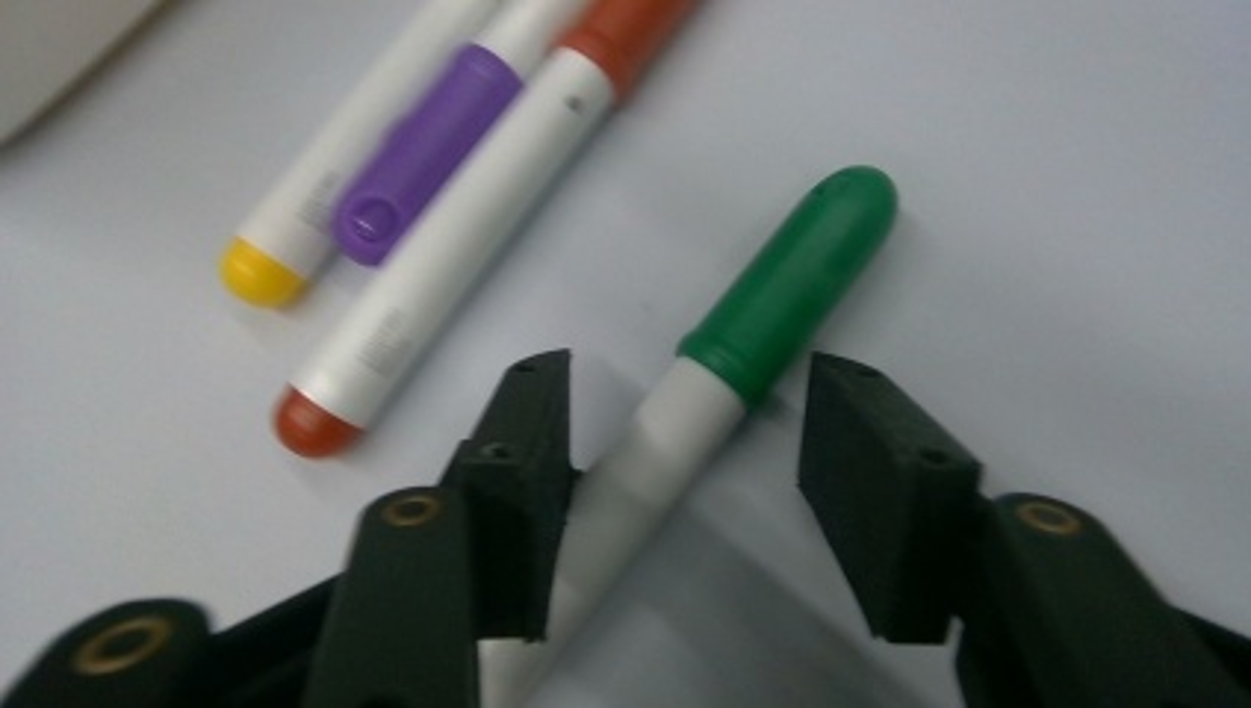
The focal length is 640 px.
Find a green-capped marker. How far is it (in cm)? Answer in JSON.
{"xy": [739, 355], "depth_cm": 10.6}
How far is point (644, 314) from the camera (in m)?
0.121
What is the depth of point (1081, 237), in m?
0.115
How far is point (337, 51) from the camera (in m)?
0.148
